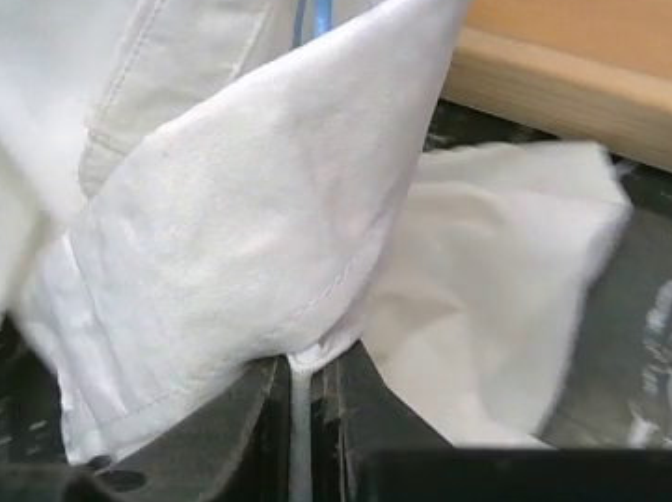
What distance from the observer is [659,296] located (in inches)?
12.79

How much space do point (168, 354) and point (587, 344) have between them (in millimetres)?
243

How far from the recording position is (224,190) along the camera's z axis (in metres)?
0.125

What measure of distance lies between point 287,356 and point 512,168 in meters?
0.256

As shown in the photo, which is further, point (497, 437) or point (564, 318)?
point (564, 318)

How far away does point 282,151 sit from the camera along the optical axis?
123 mm

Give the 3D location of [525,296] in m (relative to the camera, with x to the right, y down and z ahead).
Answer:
(0.082, 0.020, 0.314)

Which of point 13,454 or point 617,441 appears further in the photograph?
point 13,454

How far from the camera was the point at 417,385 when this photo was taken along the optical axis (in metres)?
0.288

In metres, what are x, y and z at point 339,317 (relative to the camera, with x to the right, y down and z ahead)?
(0.001, 0.011, 0.125)

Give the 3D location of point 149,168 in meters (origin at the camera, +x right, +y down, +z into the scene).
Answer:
(-0.033, -0.015, 0.132)

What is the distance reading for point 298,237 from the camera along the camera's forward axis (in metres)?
0.124

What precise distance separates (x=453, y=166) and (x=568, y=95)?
6.4 cm

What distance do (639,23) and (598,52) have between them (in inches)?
1.03

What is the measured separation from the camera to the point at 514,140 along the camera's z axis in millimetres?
375

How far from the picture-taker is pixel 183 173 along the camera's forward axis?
0.419ft

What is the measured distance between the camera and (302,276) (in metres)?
0.124

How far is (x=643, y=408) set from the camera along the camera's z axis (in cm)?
31.0

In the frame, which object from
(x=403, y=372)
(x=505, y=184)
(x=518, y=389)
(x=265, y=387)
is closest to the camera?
(x=265, y=387)

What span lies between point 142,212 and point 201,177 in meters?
0.015

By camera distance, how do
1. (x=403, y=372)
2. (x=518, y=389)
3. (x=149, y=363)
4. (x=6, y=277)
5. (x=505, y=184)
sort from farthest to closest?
1. (x=6, y=277)
2. (x=505, y=184)
3. (x=518, y=389)
4. (x=403, y=372)
5. (x=149, y=363)

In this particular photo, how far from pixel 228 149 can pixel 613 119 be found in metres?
0.253

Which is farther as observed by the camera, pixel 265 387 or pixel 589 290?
pixel 589 290
